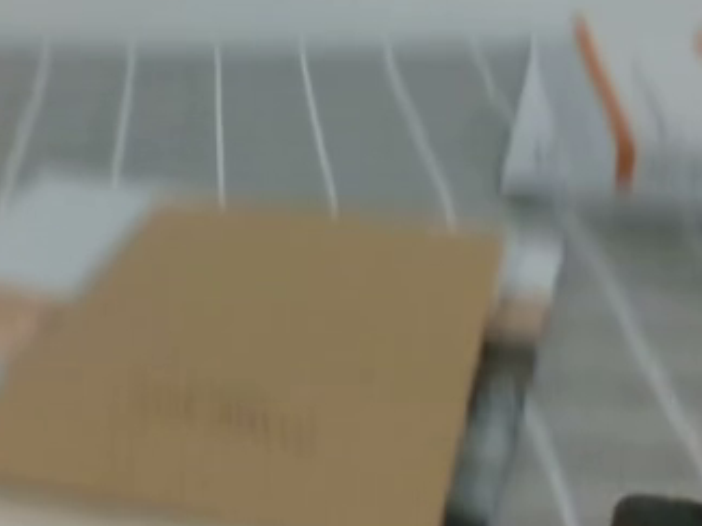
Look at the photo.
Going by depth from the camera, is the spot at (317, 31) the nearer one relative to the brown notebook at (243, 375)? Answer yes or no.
No
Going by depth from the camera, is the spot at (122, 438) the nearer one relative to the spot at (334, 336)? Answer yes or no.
Yes
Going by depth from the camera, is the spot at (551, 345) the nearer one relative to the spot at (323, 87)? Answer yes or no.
Yes
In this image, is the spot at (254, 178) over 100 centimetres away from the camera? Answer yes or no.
No
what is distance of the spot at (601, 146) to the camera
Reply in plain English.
Roughly 62.3 centimetres.
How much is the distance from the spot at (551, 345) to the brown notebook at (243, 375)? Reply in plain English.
11.7 centimetres
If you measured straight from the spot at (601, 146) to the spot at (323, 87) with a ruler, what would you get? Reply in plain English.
Approximately 16.1 centimetres.
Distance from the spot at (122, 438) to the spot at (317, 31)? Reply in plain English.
My estimate is 44.7 centimetres.
